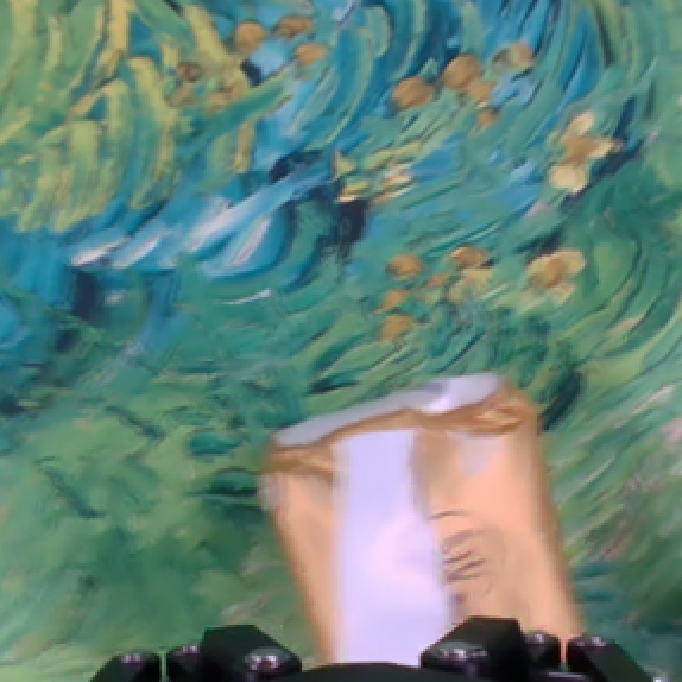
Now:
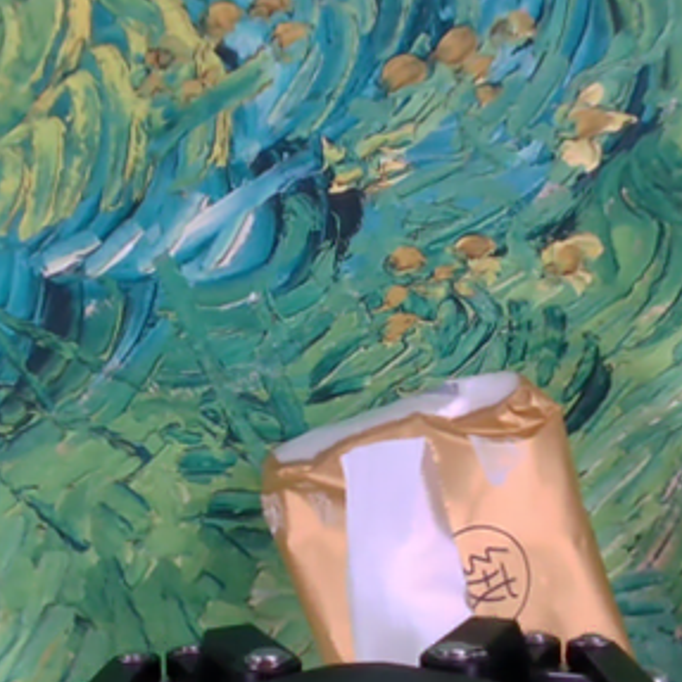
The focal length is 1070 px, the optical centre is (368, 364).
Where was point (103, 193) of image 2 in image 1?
[132, 193]
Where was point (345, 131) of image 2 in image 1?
[356, 146]
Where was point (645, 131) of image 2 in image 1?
[628, 159]
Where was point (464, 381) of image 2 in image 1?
[450, 380]
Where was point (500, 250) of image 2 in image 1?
[490, 261]
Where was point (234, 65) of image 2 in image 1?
[257, 80]
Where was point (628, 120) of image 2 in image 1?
[612, 148]
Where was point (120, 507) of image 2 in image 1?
[130, 480]
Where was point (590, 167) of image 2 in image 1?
[575, 190]
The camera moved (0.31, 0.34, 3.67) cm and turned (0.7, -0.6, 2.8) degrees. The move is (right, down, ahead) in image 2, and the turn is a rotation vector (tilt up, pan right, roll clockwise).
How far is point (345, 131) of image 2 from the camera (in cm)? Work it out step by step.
In image 1: (356, 146)
Lens distortion: small
With the camera's turn undone = (356, 146) rotated by (-0.7, 0.6, -2.8) degrees = (357, 160)
Disparity in y = 160 − 131 = 29 px
Pixels from centre = 160 − 364 = -204 px
Depth = (focal length × move down − pixels from centre × move ahead) ÷ disparity = (1070 × 0.34 − (-204) × 3.67) ÷ 29 = (363.8 − (-748.68)) ÷ 29 = 1112.48 ÷ 29 = 38.4 cm
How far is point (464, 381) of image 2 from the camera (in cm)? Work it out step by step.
In image 1: (450, 380)
Lens distortion: small
With the camera's turn undone = (450, 380) rotated by (-0.7, 0.6, -2.8) degrees = (462, 389)
Disparity in y = 389 − 381 = 8 px, too small to triangulate
Estimated depth ≈ 33.9 cm
